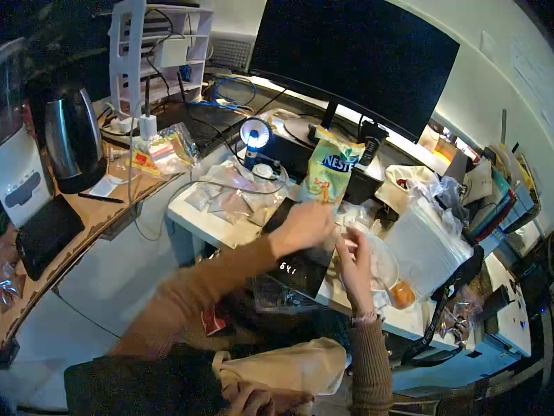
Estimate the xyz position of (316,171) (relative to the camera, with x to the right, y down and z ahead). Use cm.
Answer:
(9.8, -9.0, 51.5)

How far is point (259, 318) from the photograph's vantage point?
679mm

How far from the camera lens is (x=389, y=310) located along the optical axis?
39.3 centimetres

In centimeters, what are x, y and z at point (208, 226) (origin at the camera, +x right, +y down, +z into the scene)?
(-14.7, 4.0, 44.1)

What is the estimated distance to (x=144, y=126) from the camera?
1.401 ft

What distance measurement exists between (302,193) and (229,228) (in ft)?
0.672

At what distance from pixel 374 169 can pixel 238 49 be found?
0.817 meters

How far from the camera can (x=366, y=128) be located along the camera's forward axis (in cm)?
52.3

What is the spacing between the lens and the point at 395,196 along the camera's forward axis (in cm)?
53.8

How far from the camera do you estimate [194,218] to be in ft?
1.447

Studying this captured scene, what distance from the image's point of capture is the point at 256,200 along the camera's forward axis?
507 millimetres

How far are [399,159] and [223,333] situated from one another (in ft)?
3.435

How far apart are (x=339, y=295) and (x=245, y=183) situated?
0.345 metres

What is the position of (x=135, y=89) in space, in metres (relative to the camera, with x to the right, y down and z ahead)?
(-0.404, -0.346, 0.440)

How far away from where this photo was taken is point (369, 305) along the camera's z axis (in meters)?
0.276

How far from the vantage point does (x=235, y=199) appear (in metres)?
0.487
